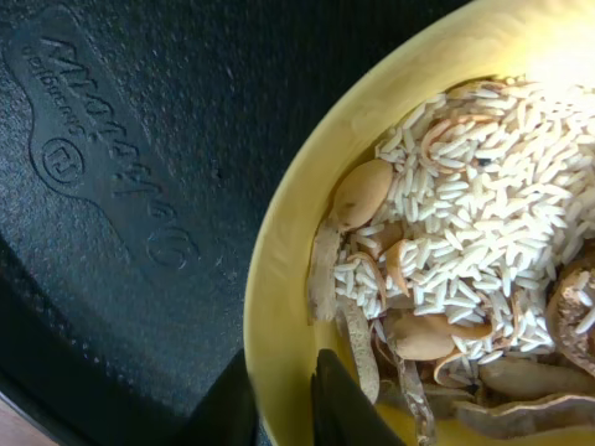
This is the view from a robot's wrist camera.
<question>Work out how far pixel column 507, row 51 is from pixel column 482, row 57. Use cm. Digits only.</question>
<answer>0.5</answer>
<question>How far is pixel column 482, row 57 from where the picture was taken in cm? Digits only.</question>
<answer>8.1</answer>
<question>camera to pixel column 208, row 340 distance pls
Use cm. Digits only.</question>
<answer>13.2</answer>
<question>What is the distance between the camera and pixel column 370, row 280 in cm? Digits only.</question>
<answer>9.2</answer>
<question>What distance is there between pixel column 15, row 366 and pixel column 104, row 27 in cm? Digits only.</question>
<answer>11.1</answer>
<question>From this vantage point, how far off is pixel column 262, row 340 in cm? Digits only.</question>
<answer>7.8</answer>
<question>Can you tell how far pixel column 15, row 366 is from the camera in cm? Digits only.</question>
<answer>12.9</answer>
